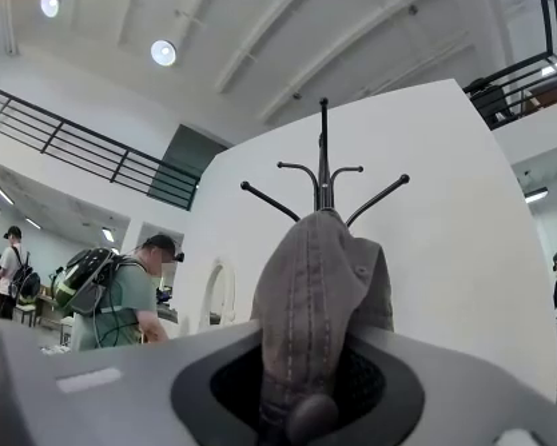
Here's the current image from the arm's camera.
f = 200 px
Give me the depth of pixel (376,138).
75 cm
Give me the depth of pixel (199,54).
395 cm
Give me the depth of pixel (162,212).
359 cm
